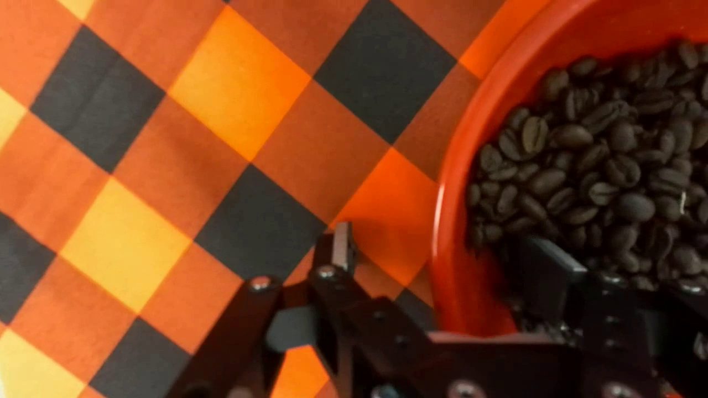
- point <313, 245> depth from viewpoint: 16.6 cm.
- camera-to-point <452, 311> distance: 13.3 cm.
- point <673, 58> vs point <149, 365> nearer camera: Point <673, 58>.
- camera-to-point <165, 120> distance: 15.9 cm.
- point <78, 183> camera distance: 16.4 cm.
- measured distance point <149, 365> to point <313, 245>: 9.0 cm.
- distance camera to point <173, 345>: 17.4 cm.
